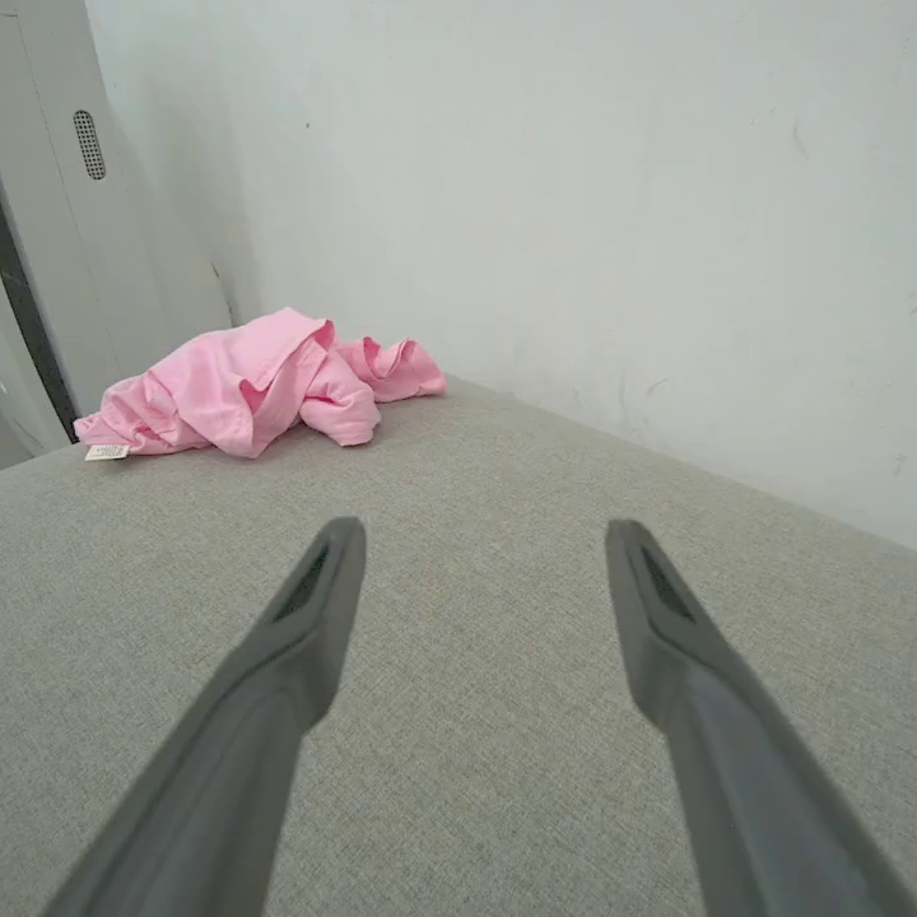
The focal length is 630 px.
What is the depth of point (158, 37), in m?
1.01
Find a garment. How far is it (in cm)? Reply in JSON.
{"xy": [269, 373], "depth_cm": 46.6}
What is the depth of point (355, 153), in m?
0.81
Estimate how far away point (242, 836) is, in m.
0.06
